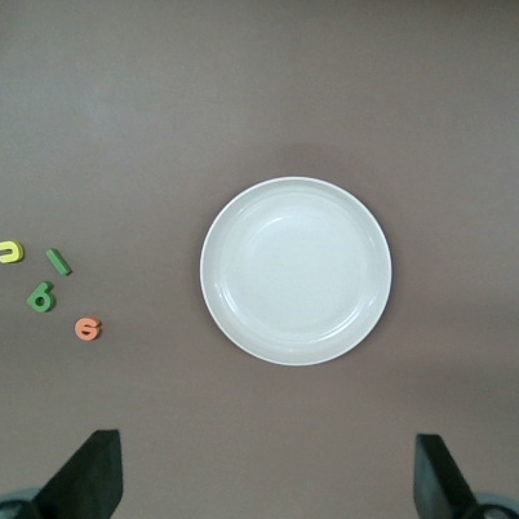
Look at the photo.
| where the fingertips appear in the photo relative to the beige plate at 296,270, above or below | below |
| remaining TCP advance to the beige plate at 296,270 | 377mm |
